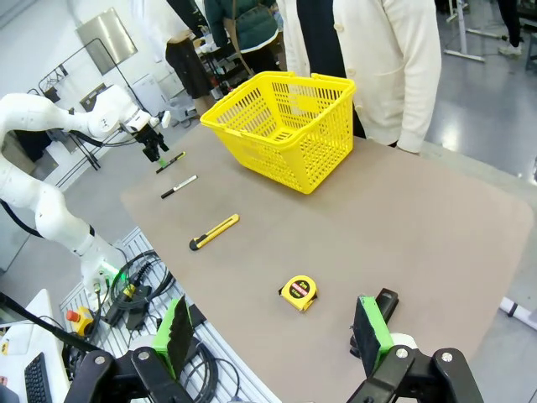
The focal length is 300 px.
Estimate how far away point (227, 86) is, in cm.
291.4
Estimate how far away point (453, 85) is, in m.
2.222
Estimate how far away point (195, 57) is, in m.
2.261
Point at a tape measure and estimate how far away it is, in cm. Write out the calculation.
Pixel: (299, 291)
Edge pixels: (290, 303), (310, 278)
Apparent span = √((310 − 290)² + (303 − 278)²) = 32 px
Actual span ≈ 5.8 cm
Depth = focal length × actual span / apparent span = 300 × 5.8 / 32 = 54.4 cm
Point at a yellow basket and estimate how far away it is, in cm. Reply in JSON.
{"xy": [284, 123], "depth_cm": 91.5}
